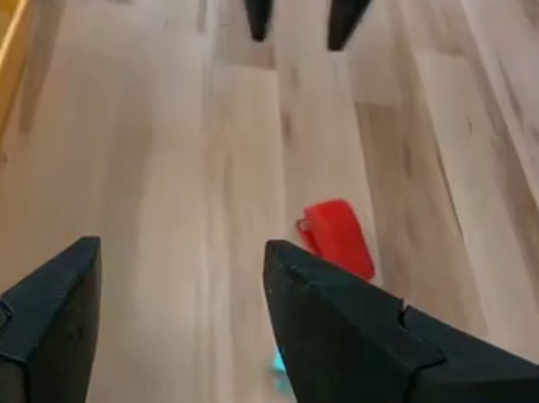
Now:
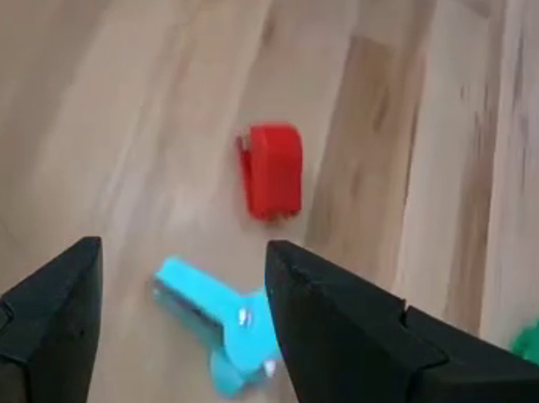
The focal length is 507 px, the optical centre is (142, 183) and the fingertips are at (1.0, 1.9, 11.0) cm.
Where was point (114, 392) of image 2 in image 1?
out of view
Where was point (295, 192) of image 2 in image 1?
[364, 255]
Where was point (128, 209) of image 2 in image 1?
[225, 309]
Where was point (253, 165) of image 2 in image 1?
[317, 241]
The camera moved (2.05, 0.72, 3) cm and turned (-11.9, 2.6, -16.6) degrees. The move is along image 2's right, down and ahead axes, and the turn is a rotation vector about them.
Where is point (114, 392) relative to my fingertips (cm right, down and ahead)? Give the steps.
In image 1: out of view, so can't triangulate
Estimated depth ≈ 17.7 cm
Right of the camera = (x - centre x) * depth / focal length = (114 - 142) * 17.7 / 507 = -1.0 cm
Down from the camera = (y - centre y) * depth / focal length = (392 - 183) * 17.7 / 507 = 7.3 cm
From the fingertips = (right, down, depth) - fingertips = (-1.0, 7.3, 17.7) - (1.0, 1.9, 11.0) = (-2.0, 5.4, 6.7) cm
Between the fingers? no
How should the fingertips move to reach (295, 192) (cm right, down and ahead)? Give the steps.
In image 1: (364, 255)
Lens distortion: small
Without the rotation = (364, 255) rotated by (11.9, -2.6, 16.6) degrees = (320, 205)
Disparity in x = 320 - 295 = 25 px
Pixels from centre = 320 - 142 = 178 px
Depth = (focal length * move right - pixels from centre * move ahead) / disparity = (507 * 2.05 - 178 * 3) / 25 = (1039.35 - 534) / 25 = 505.35 / 25 = 20.2 cm
Right of the camera = (x - centre x) * depth / focal length = (295 - 142) * 20.2 / 507 = 6.1 cm
Down from the camera = (y - centre y) * depth / focal length = (192 - 183) * 20.2 / 507 = 0.4 cm
From the fingertips = (right, down, depth) - fingertips = (6.1, 0.4, 20.2) - (1.0, 1.9, 11.0) = (5.1, -1.5, 9.2) cm
Between the fingers? no
